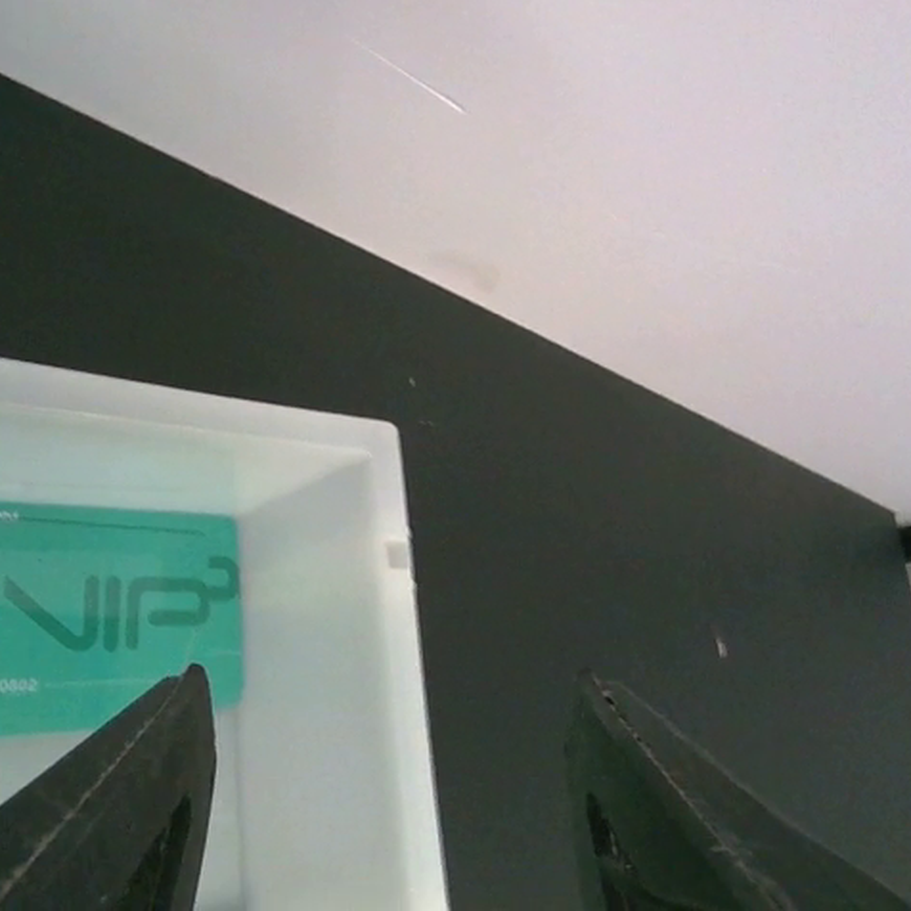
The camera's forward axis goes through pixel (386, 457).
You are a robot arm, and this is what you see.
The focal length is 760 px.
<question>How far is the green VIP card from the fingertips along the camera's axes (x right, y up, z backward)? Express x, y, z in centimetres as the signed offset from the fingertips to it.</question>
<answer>(-8.6, -0.8, -10.1)</answer>
